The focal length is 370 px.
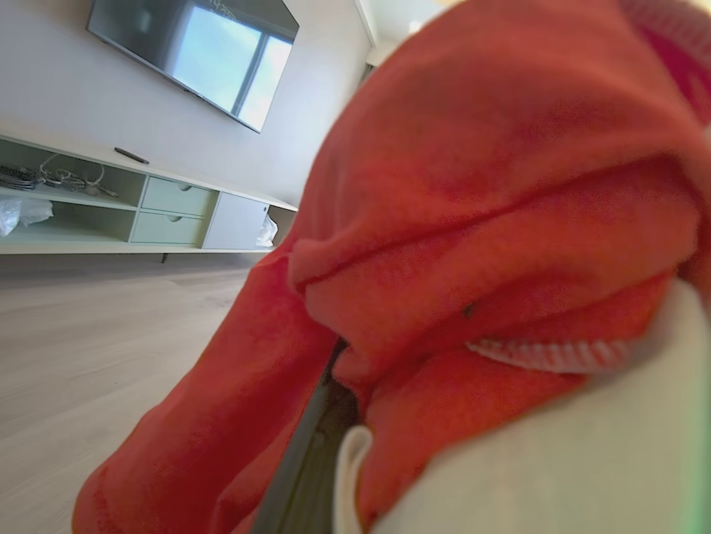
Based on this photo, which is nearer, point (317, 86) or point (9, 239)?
point (9, 239)

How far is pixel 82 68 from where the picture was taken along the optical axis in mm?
1429

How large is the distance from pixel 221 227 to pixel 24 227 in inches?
32.35

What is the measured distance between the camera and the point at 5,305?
1.17 m

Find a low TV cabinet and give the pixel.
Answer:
(88, 207)

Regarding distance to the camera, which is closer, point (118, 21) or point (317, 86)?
point (118, 21)

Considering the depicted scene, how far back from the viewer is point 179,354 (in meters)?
1.28

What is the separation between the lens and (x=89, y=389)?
38.23 inches

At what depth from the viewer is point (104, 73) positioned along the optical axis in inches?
59.39

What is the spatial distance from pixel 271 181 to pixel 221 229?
1.07 metres

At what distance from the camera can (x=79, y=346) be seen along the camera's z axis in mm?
1123

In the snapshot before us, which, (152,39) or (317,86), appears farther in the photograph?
(317,86)

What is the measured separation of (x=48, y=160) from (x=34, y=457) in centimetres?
104.4

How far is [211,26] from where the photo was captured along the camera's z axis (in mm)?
1806

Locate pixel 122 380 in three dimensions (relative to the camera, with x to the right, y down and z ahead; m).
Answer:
(-0.650, 0.317, 1.055)

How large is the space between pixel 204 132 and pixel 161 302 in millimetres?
1063

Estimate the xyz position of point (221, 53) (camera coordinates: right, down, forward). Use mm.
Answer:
(-693, -1109, 1932)

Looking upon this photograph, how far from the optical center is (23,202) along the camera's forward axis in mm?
1221
